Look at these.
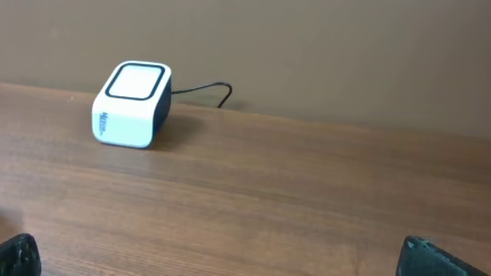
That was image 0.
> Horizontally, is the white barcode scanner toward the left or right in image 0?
Left
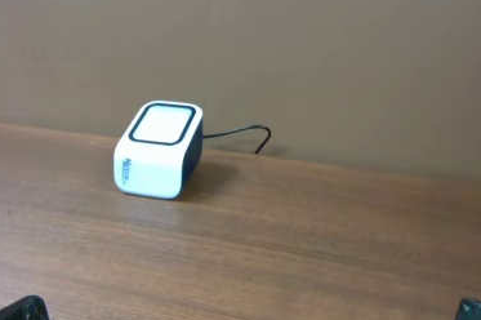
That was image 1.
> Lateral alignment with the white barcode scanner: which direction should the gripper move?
Left
